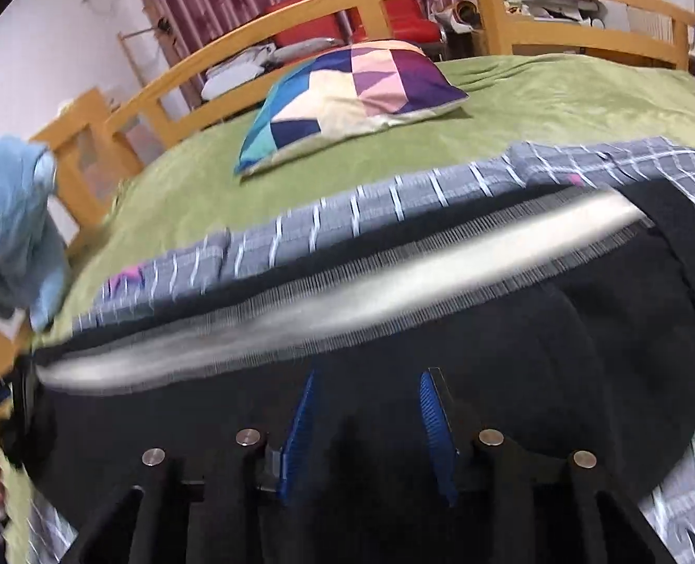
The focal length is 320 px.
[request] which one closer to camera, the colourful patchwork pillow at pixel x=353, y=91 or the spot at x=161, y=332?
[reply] spot at x=161, y=332
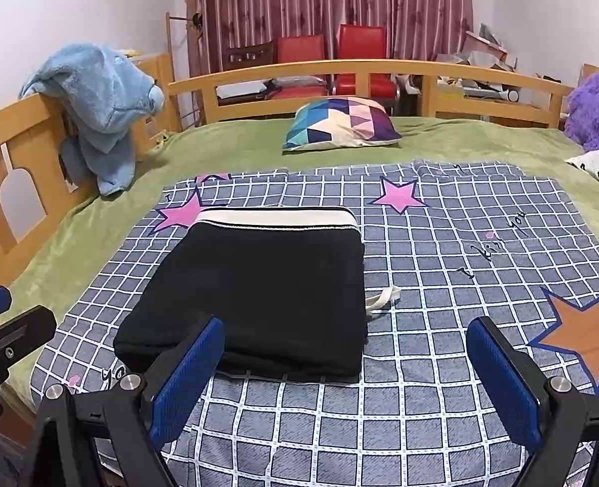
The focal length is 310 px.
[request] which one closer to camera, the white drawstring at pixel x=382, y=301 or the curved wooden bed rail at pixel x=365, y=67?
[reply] white drawstring
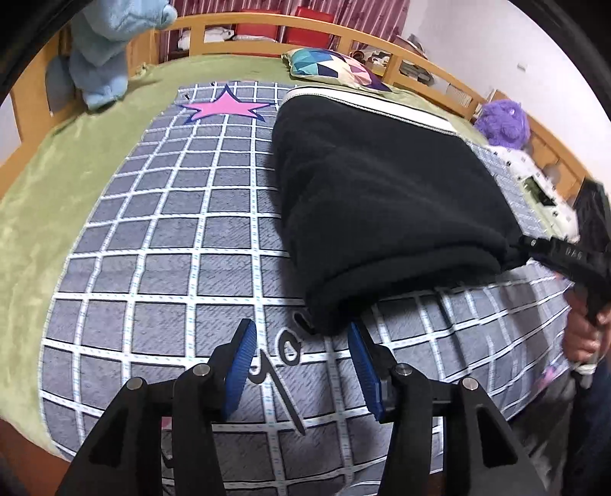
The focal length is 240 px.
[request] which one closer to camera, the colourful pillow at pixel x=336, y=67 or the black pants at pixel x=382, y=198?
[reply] black pants
